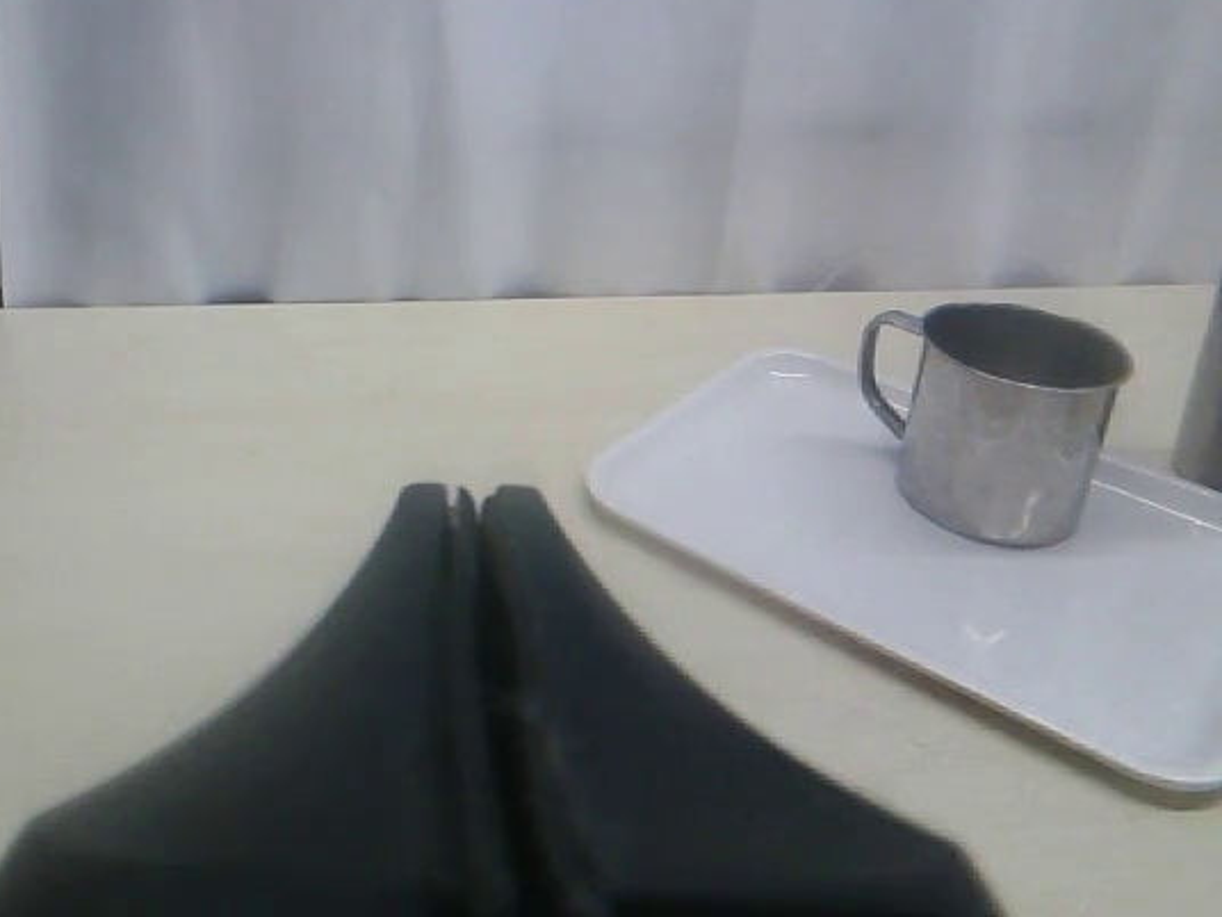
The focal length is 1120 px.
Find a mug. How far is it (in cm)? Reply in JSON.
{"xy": [1017, 386], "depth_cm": 45.4}
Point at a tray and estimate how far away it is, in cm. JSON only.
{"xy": [1088, 637], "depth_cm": 43.9}
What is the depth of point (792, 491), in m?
0.528
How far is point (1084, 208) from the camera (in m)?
0.722
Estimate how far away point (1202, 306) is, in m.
0.723
